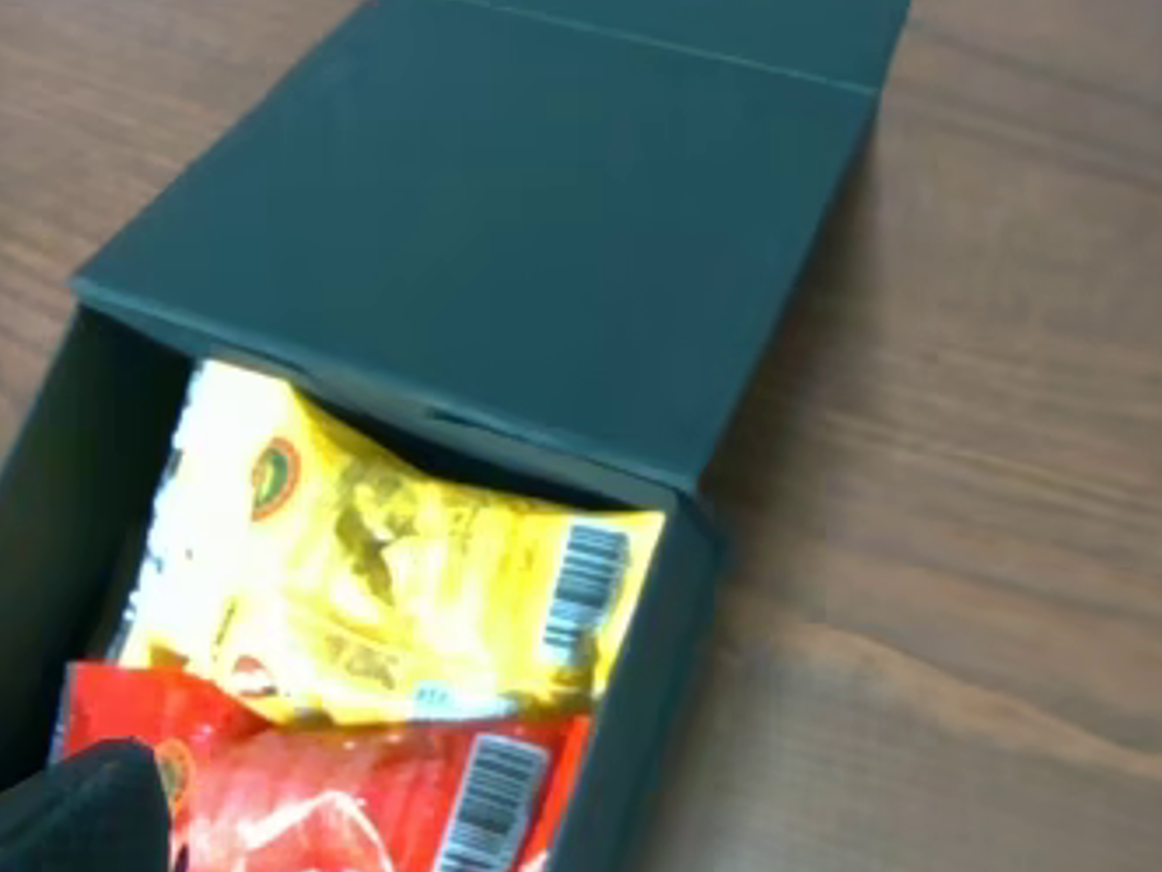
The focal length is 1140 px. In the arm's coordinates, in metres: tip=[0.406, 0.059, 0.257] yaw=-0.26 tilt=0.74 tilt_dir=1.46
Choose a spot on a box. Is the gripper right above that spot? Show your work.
Box: at (484, 236)
Going straight down, the gripper lands at: (829, 775)
Gap right in the image ~ -0.099 m
Gap up in the image ~ 0.159 m
Image right, in the arm's axes = (cos(yaw), sin(yaw)) = (cos(-0.26), sin(-0.26)) = (0.966, -0.257)
Image up, in the arm's axes = (-sin(yaw), cos(yaw)) = (0.257, 0.966)
Move = gap right * image right + gap up * image up = -0.099 * (0.966, -0.257) + 0.159 * (0.257, 0.966) = (-0.055, 0.179) m
Target = tip + move = (0.406, 0.059) + (-0.055, 0.179) = (0.351, 0.238) m
Length of the move = sqrt((-0.055)**2 + 0.179**2) = 0.187 m
Lined up (within 0.02 m)? 0.187 >= 0.02, so no
